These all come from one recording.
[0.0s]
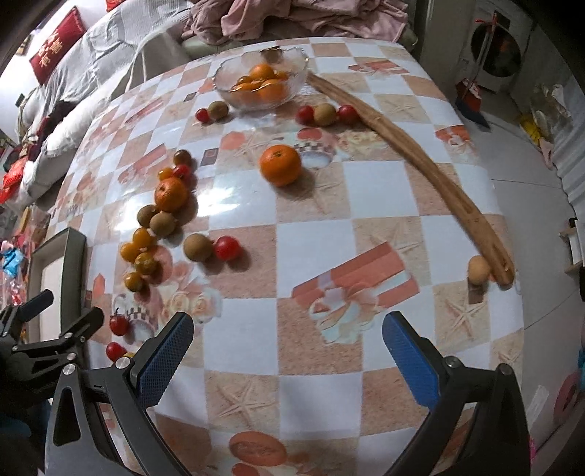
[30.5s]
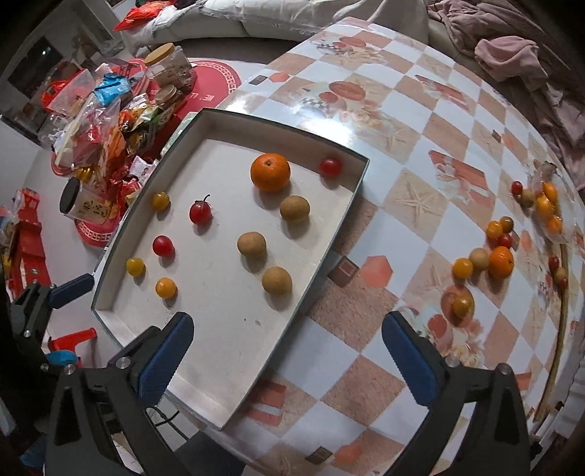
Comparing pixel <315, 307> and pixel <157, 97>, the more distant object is pixel <157, 97>.
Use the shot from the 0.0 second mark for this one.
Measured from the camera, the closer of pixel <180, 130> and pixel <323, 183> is pixel <323, 183>.
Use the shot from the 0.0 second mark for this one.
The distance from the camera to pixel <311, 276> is 18 cm.
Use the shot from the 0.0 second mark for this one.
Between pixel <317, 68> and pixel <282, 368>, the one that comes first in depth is pixel <282, 368>.
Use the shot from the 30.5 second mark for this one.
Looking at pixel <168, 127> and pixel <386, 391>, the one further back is pixel <168, 127>.
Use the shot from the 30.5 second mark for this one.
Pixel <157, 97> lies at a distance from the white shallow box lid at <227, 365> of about 72 cm.
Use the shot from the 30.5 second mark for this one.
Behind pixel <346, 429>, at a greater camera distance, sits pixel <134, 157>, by 28 cm.
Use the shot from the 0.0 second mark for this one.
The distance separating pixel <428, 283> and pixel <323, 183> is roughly 13 cm.
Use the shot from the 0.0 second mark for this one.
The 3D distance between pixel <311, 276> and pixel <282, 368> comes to 8 cm.
